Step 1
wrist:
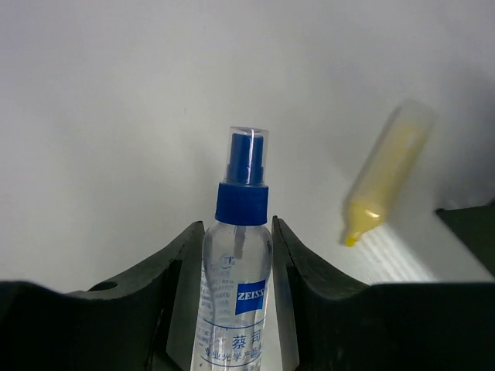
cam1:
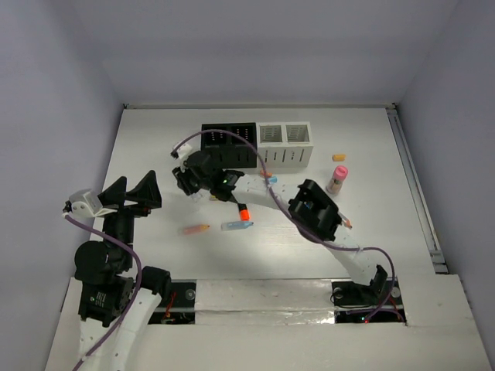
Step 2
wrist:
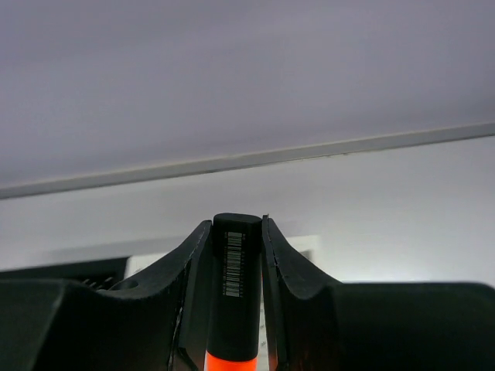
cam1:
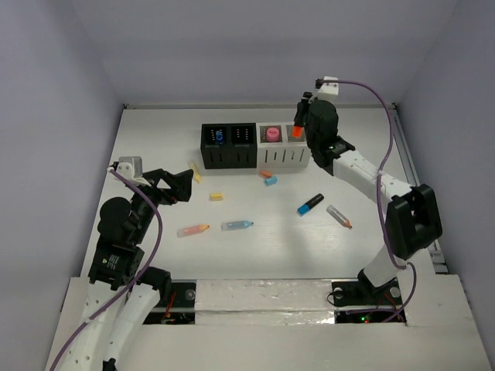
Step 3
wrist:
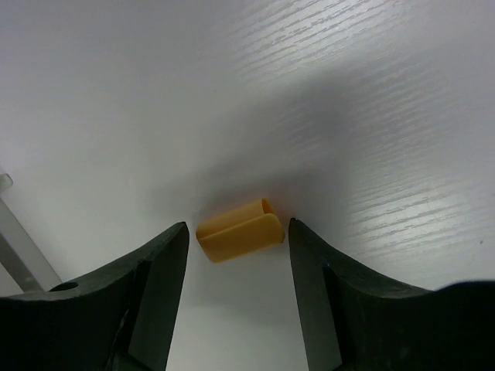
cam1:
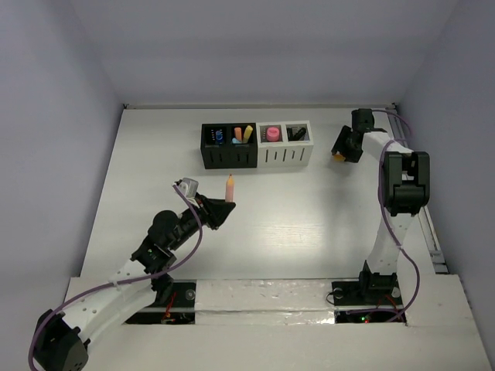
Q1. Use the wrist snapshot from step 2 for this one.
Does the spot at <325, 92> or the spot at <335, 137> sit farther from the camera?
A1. The spot at <335, 137>

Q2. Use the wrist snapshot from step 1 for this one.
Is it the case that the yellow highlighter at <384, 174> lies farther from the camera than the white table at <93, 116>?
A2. No

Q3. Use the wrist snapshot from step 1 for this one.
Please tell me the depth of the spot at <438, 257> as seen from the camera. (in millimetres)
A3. 195mm

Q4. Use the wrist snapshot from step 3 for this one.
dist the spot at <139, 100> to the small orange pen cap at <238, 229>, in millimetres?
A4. 77mm

